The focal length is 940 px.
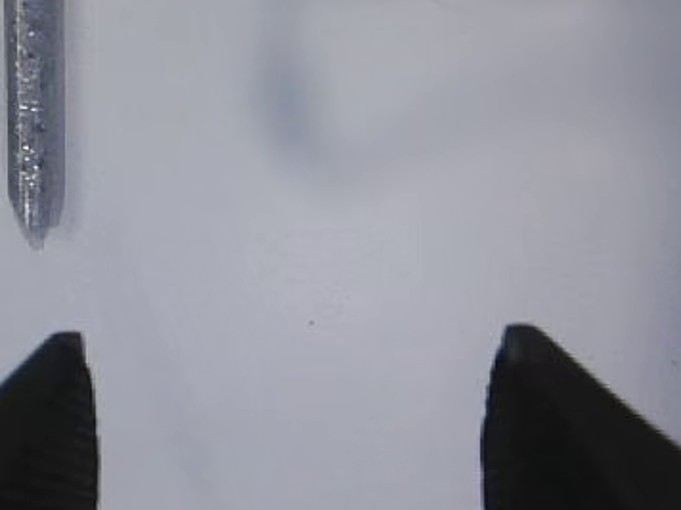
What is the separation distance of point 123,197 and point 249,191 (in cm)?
3.9

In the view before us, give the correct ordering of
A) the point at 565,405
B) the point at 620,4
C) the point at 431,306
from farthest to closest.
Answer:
the point at 431,306 > the point at 620,4 > the point at 565,405

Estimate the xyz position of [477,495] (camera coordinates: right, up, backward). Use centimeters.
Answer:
(4.1, -7.3, -29.9)

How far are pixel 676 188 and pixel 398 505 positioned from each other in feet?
0.417

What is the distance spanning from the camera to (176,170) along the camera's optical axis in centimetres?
27.7

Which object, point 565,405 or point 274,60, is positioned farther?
point 274,60

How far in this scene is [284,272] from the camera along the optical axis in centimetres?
28.3

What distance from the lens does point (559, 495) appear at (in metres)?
0.097

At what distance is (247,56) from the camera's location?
0.264 m

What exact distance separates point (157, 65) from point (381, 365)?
112 millimetres

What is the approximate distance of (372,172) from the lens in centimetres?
27.1

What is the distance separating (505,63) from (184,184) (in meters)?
0.100

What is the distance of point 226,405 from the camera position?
298mm

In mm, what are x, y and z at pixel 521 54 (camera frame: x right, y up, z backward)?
(50, 55, -258)

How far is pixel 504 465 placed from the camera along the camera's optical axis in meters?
0.114

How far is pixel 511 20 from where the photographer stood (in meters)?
0.255

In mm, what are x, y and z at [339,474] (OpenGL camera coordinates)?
(-1, -68, -301)

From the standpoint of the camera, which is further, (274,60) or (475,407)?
(475,407)

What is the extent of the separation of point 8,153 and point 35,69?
2.7cm

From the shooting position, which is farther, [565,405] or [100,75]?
[100,75]

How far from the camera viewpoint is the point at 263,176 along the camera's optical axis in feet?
0.902

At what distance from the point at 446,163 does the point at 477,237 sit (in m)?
0.024

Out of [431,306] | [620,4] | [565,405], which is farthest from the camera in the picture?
[431,306]
